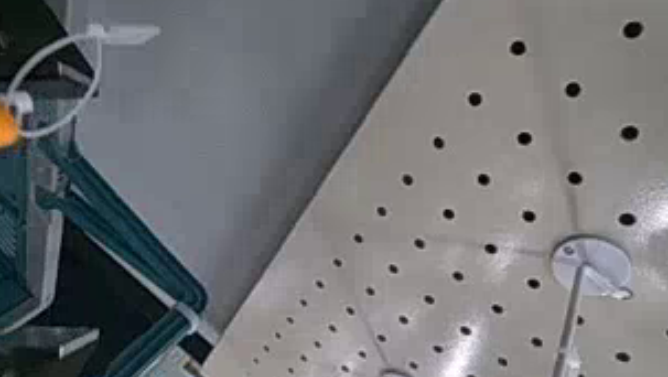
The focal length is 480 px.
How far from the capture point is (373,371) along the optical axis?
35.5 cm

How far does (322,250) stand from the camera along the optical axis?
324mm

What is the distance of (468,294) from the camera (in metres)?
0.281

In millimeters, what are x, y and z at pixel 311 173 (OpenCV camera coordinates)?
(-17, -11, 346)

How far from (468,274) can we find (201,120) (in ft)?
0.769

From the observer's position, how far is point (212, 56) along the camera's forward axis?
1.130 feet

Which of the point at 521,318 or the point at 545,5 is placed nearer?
the point at 545,5

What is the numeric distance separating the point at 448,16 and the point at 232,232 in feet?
0.906

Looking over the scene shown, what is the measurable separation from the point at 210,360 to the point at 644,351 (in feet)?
1.253

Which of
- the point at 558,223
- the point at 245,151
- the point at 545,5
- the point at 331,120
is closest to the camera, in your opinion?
the point at 545,5

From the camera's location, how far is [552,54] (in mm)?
207

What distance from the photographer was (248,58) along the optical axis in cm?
32.9

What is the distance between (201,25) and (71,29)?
0.489ft

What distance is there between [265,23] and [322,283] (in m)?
0.180

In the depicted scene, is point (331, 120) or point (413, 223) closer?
point (413, 223)

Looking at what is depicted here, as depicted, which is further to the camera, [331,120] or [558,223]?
[331,120]

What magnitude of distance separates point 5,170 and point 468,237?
0.885 ft

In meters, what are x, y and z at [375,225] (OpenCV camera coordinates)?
(0.025, 0.023, 0.293)

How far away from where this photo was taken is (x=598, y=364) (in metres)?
0.259

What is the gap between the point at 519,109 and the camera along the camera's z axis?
0.223m

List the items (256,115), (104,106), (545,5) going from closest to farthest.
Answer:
(545,5) → (256,115) → (104,106)

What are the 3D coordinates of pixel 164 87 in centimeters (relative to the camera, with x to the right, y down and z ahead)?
(-13.8, -8.2, 38.6)

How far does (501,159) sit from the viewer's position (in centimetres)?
23.7
